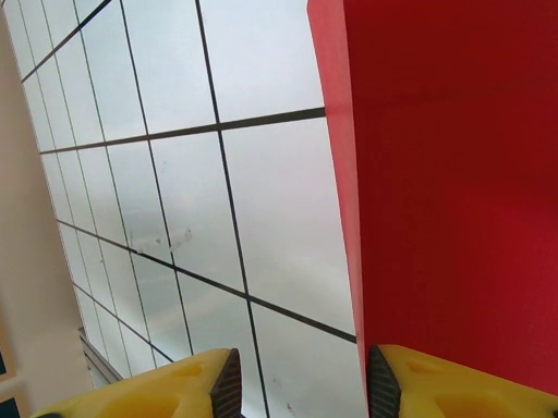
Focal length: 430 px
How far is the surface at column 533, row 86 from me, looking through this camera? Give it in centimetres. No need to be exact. approx. 11 cm
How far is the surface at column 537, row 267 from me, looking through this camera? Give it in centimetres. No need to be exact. approx. 12 cm
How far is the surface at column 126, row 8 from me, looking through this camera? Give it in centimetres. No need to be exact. approx. 29 cm
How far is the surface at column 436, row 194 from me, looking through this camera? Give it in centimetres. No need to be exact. approx. 14 cm
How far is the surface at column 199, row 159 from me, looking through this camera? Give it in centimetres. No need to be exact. approx. 26 cm
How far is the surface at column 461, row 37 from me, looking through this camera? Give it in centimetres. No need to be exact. approx. 12 cm
